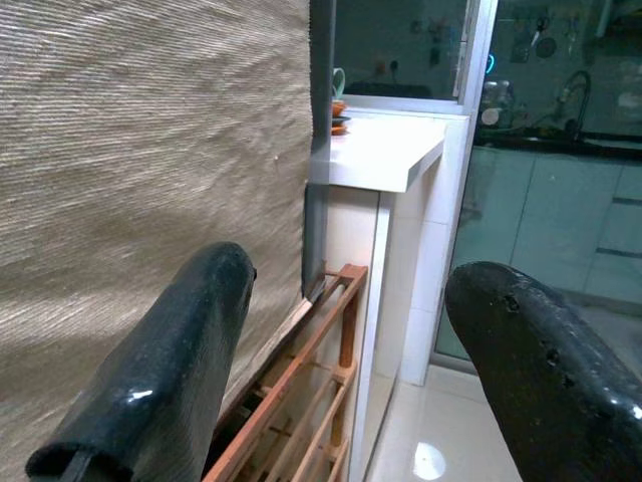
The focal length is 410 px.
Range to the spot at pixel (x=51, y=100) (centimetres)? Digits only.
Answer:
14.9
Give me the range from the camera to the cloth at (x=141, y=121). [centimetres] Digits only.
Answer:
18.6
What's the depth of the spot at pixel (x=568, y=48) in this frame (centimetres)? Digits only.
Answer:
101.5
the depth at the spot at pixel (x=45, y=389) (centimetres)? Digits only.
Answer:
16.5
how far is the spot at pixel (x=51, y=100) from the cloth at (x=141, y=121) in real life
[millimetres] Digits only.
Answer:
42
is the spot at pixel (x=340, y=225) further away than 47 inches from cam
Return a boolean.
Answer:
False
